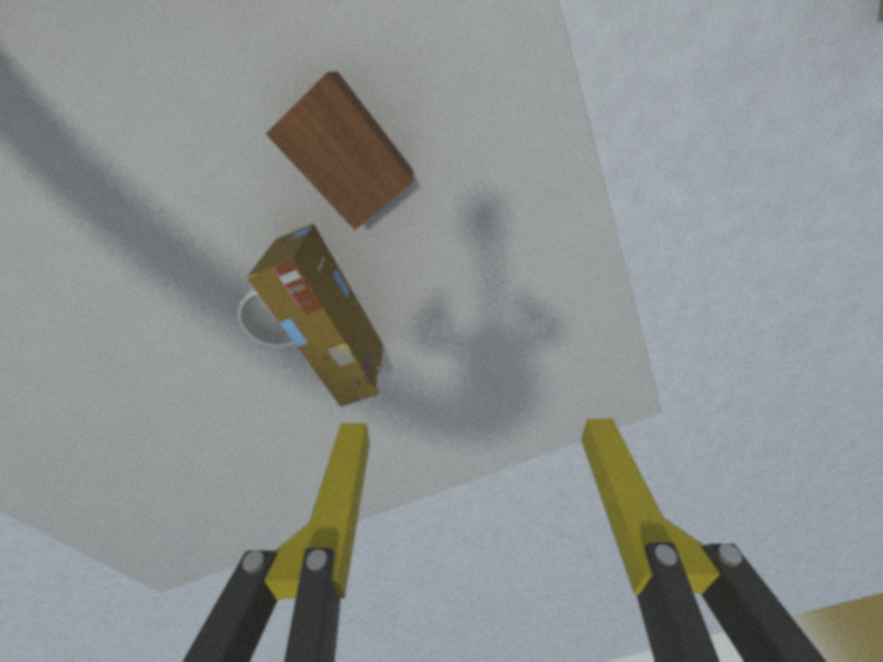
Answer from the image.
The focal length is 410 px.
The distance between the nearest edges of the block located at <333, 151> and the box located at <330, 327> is 44 millimetres.
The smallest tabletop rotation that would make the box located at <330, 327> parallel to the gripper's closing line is 70 deg.
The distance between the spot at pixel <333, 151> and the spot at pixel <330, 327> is 151 millimetres.
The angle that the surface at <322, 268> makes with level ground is 90 deg.
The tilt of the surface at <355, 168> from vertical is 90 deg.
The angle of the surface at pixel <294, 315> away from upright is 90 deg.
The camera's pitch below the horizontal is 57 deg.
